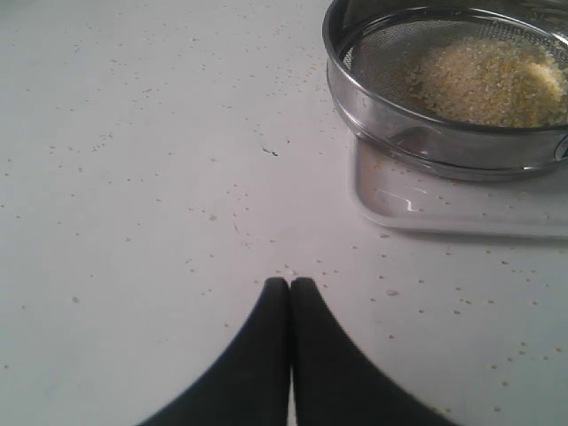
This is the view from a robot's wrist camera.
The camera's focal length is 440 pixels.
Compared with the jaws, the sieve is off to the right.
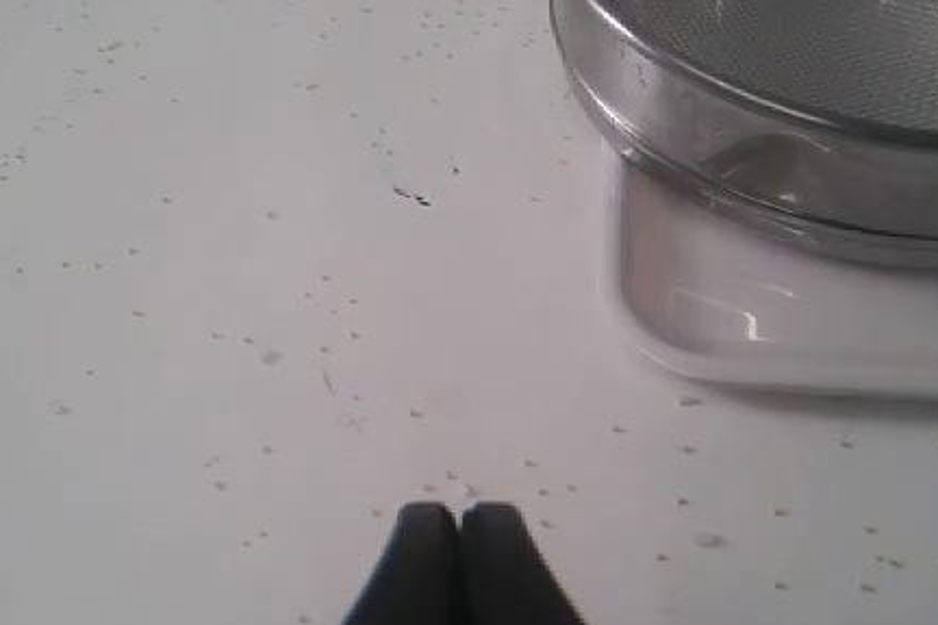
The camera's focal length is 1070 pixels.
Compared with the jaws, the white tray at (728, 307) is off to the right.
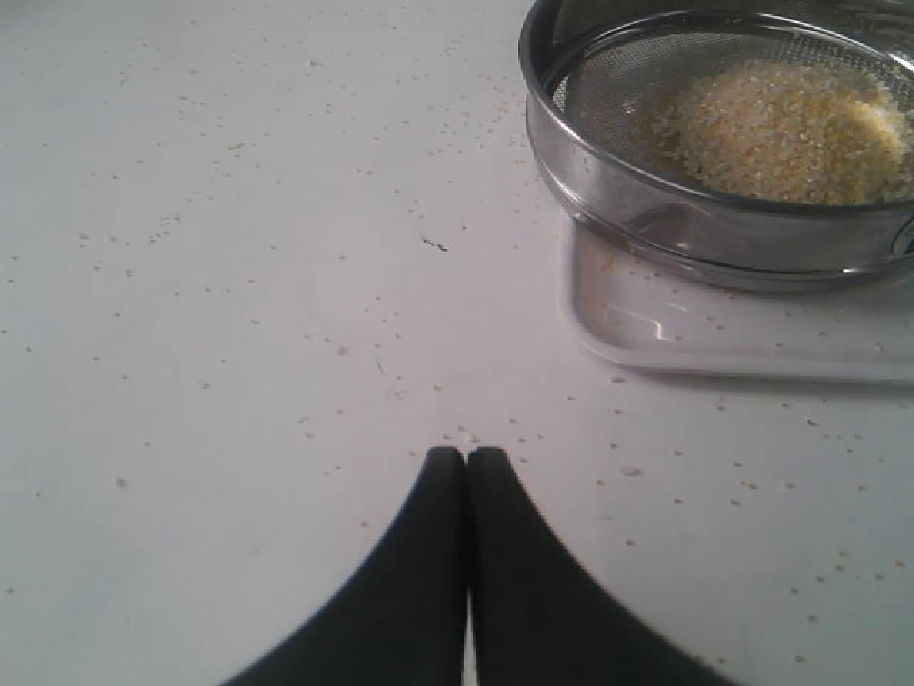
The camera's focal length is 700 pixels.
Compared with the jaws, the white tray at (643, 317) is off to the right.
